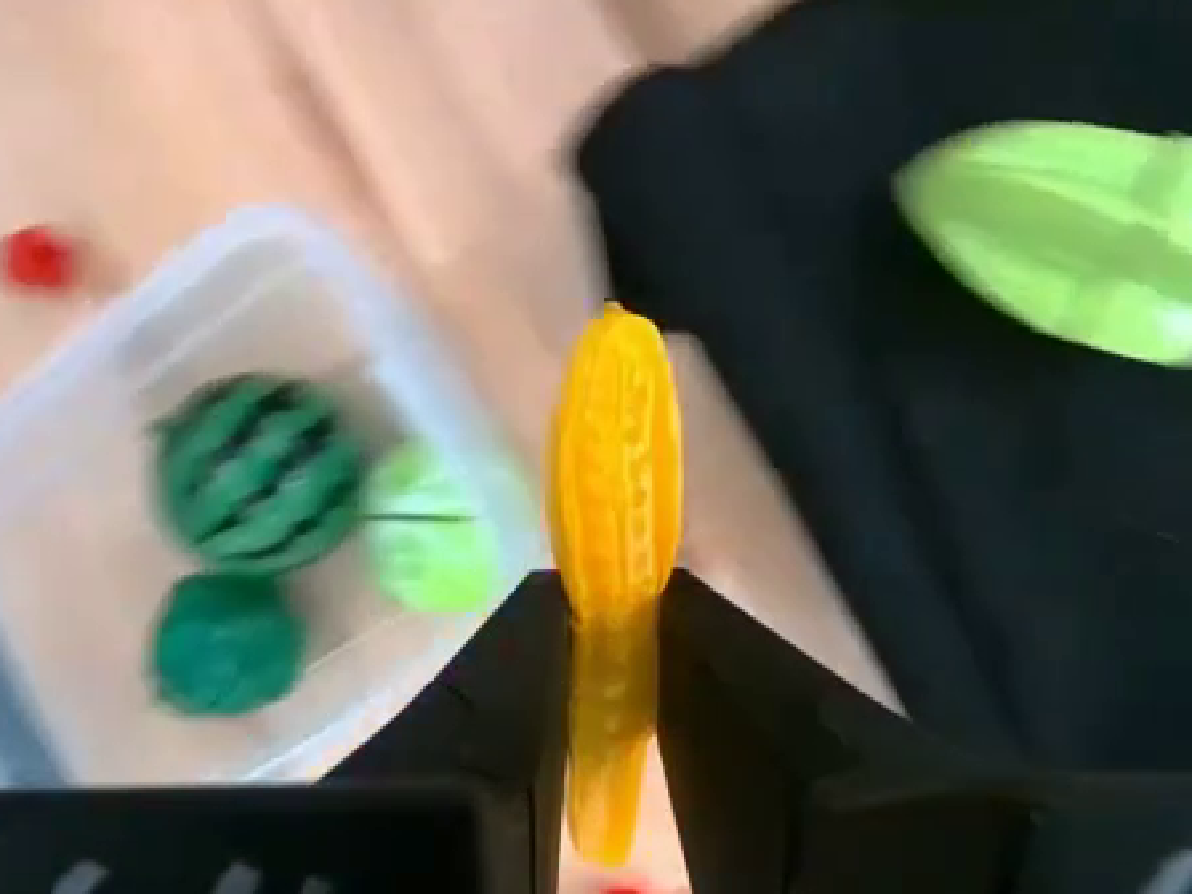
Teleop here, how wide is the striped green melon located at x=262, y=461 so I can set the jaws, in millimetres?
55mm
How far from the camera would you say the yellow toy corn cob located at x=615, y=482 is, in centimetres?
9.7cm
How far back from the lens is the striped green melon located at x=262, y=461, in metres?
0.230m
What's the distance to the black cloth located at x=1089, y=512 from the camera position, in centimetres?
21.8cm
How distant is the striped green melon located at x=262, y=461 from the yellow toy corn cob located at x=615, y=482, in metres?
0.156m
